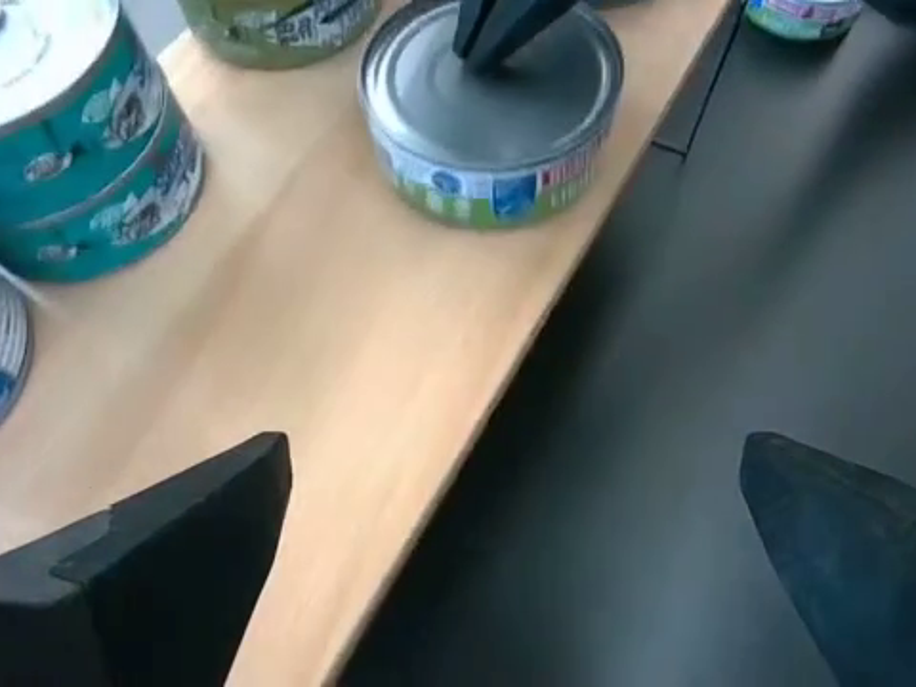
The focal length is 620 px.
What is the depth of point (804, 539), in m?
0.09
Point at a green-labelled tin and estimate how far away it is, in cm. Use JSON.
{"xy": [264, 35], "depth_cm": 23.2}
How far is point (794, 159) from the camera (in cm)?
39.8
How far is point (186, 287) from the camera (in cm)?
20.8
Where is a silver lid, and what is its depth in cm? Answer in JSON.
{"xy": [506, 121], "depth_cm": 19.3}
